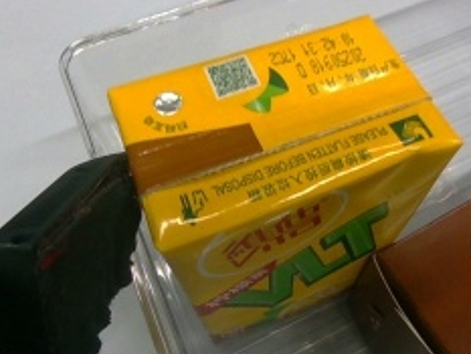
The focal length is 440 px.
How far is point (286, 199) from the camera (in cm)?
7.9
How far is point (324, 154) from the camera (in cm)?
8.3
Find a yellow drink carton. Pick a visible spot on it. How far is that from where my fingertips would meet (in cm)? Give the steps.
Where the fingertips would meet: at (304, 191), depth ≈ 11.2 cm
Yellow drink carton: at (292, 142), depth ≈ 8.4 cm
Ahead = object depth − fingertip depth = 8.4 − 11.2 = -2.8 cm
Right of the fingertips ≈ -0.5 cm
Down from the fingertips ≈ -1.1 cm
Straight-line distance = √(ahead² + right² + down²) = √((-2.8)² + (-0.5)² + (-1.1)²) = 3.0 cm
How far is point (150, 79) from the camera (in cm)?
9.2
